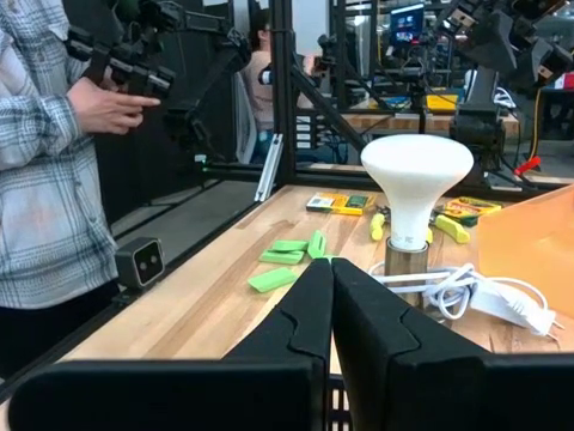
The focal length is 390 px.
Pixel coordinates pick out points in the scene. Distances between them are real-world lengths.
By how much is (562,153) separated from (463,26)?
4.38 m

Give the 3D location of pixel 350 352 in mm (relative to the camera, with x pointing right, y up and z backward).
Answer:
(14, -30, -84)

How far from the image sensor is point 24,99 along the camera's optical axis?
48.1 centimetres

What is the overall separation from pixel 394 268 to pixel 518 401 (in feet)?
1.12

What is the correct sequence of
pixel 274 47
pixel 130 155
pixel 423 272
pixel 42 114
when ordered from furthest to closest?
pixel 130 155 → pixel 274 47 → pixel 42 114 → pixel 423 272

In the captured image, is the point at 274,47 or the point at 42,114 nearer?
the point at 42,114

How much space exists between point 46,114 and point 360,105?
5.615ft

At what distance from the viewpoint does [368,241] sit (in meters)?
0.55

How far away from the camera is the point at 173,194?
3385 millimetres

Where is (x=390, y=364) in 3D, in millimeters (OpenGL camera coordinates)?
(16, -23, -61)

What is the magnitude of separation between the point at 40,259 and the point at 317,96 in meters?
0.53

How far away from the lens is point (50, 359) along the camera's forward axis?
0.35 m

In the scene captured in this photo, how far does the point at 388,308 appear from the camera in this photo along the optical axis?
0.244ft

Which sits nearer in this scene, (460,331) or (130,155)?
(460,331)

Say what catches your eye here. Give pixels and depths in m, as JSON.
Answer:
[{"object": "plaid shirt", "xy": [1, 156], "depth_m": 0.475}]

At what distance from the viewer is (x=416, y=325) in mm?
67

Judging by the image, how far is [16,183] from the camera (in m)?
0.52

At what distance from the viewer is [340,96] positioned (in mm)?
1939
